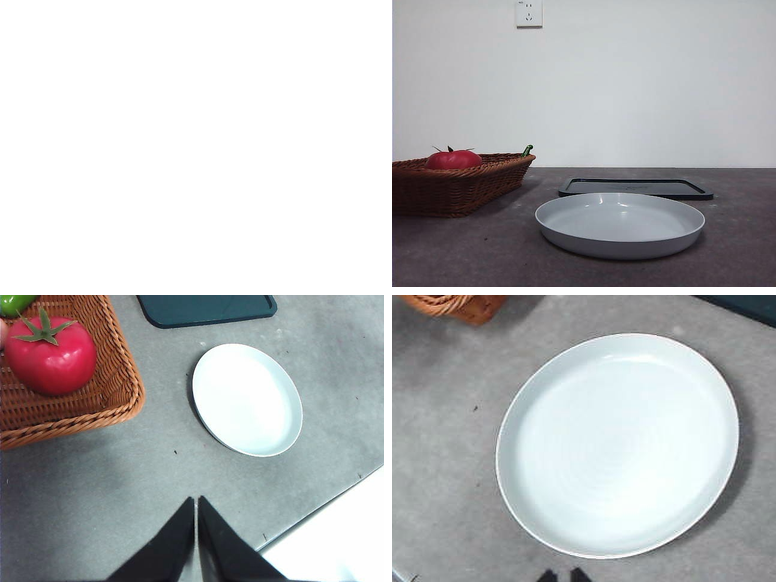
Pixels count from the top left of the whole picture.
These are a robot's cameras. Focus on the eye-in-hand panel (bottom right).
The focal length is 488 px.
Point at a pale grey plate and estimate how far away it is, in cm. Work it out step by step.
Position in the image: (618, 442)
Endpoints: (530, 533), (705, 358)
Span in the image = sqrt((705 - 530)**2 + (533 - 358)**2) = 247 px
Real span ~ 18.4 cm
Depth = focal length * real span / span in the image = 488 * 18.4 / 247 = 36.4 cm
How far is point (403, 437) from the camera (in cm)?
46.3
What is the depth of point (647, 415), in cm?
38.0
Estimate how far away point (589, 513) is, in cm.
36.6
